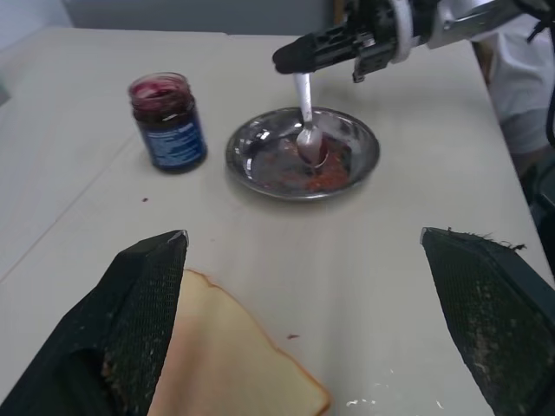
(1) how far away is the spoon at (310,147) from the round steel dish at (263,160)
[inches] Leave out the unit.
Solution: 2
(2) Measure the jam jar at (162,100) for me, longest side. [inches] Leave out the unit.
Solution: 4
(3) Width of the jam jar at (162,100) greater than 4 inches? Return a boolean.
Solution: False
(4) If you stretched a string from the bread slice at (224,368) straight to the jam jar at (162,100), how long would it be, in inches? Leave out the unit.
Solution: 8
